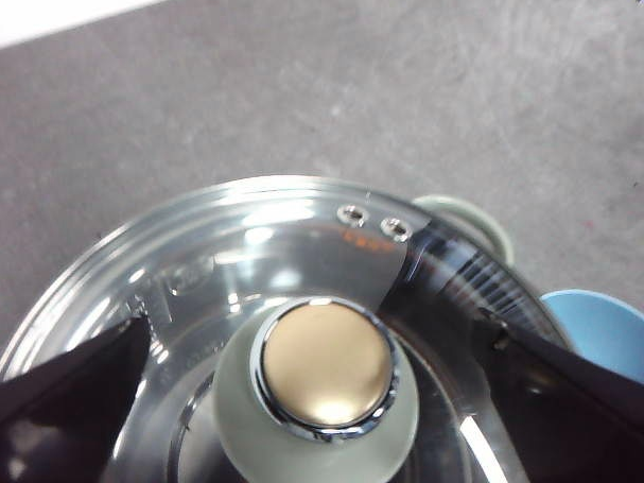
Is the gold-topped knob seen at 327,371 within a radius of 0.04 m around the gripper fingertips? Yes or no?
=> Yes.
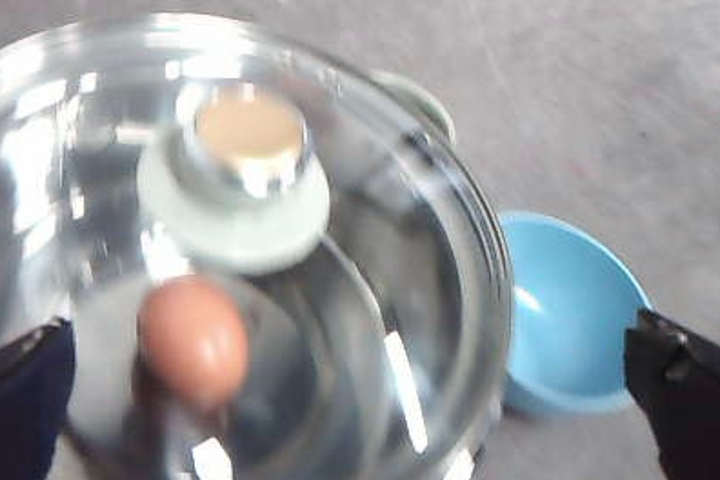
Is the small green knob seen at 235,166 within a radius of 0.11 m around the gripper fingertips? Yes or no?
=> No.
